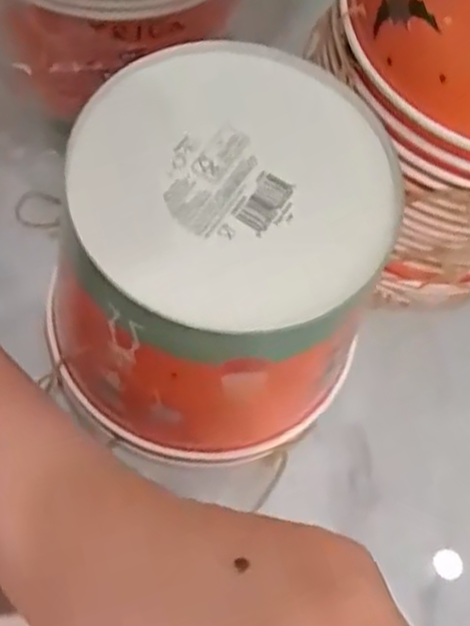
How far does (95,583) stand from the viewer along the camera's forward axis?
0.667 feet

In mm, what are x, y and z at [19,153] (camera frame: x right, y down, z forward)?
(-136, -101, 464)

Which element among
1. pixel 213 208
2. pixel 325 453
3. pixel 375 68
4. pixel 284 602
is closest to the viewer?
pixel 284 602

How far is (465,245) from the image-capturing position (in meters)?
0.388

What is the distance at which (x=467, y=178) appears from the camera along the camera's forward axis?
340 millimetres

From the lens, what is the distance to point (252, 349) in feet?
0.915

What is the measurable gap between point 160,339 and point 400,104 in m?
0.150

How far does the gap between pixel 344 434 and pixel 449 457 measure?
0.061 metres

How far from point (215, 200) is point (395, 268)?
159mm

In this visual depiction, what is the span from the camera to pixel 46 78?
1.246 feet

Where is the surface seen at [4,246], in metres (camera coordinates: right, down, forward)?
(-0.139, -0.040, 0.446)

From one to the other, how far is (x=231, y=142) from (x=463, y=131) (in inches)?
3.90

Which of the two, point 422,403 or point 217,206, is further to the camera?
point 422,403

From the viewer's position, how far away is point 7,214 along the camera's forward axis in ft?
1.473

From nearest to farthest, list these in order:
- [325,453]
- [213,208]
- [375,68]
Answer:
[213,208]
[375,68]
[325,453]

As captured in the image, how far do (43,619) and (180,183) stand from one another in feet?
0.534

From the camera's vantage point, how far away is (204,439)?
363 millimetres

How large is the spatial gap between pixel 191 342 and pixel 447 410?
220mm

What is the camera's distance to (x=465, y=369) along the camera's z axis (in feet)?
1.478

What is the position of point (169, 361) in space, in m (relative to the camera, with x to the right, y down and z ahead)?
(-0.026, 0.018, 0.295)

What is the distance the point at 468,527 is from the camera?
0.421 meters

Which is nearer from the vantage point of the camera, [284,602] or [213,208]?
[284,602]

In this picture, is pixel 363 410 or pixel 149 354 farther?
pixel 363 410
